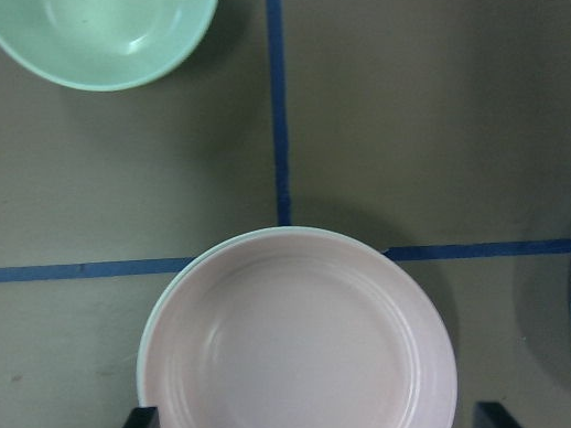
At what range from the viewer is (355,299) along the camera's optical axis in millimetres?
350

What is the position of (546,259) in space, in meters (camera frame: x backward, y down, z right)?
(-0.366, 0.033, 0.186)

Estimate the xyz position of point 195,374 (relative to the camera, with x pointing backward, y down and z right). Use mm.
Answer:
(-350, 111, -62)

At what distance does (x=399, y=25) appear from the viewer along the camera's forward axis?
34.9 centimetres

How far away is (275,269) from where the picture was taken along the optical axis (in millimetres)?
345

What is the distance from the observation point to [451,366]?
0.33m

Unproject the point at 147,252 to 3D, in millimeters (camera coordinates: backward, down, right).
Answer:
(-349, 26, -95)

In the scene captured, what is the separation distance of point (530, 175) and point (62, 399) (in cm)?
36.5

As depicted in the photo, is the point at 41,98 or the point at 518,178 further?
the point at 518,178

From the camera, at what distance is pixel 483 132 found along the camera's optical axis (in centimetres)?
35.8

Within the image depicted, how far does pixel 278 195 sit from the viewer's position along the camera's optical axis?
352 millimetres

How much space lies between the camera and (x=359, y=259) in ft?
1.09

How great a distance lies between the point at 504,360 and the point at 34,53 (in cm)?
37.1

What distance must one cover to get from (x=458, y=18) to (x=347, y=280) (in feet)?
0.63

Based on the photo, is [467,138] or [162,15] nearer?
[162,15]

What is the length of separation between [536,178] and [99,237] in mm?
306

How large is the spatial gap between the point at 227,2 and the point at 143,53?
0.07m

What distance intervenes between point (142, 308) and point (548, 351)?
29.3 cm

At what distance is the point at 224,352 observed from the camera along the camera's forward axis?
1.151ft

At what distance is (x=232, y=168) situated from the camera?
349mm
